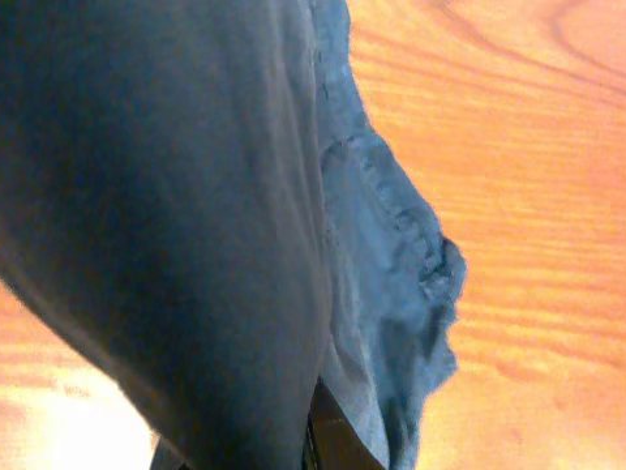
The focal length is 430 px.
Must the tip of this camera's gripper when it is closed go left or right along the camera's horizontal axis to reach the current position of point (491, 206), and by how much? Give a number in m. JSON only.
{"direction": "right", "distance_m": 0.126}

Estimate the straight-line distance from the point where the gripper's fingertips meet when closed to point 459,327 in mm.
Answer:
210

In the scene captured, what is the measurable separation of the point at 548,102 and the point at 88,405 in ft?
1.144

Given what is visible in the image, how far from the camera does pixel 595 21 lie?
327mm

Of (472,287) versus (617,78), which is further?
(617,78)

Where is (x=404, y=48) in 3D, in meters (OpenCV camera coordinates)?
(0.058, -0.119, 0.276)

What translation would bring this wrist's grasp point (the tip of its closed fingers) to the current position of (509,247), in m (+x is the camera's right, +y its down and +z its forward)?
(0.139, -0.026, 0.198)

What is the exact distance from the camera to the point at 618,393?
314 millimetres

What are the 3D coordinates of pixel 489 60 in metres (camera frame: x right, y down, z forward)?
(0.119, -0.118, 0.296)

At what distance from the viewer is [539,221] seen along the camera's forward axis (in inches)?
11.87

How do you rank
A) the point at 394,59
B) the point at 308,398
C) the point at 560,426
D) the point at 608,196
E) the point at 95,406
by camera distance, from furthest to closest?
the point at 608,196, the point at 560,426, the point at 394,59, the point at 95,406, the point at 308,398

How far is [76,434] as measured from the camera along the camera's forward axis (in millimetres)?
205

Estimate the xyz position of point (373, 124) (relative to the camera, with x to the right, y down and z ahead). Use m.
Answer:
(0.037, -0.068, 0.266)

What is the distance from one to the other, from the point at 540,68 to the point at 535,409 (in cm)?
23.4

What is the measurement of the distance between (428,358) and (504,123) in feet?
0.542

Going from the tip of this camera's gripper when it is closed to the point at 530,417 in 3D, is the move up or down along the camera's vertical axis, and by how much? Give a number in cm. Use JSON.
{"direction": "down", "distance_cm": 8.7}

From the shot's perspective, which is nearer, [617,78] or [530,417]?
[530,417]

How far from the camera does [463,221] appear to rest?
0.283 metres

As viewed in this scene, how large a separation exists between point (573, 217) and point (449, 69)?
136 millimetres

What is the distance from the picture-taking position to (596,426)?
307mm

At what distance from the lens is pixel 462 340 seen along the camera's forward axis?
0.910 ft

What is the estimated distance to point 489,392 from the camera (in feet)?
0.924

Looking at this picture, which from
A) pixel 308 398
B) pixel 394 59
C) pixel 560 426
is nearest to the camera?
pixel 308 398

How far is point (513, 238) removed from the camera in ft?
0.964

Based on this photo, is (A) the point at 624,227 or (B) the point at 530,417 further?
(A) the point at 624,227

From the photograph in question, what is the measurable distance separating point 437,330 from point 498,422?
7.6cm

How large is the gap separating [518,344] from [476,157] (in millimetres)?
127
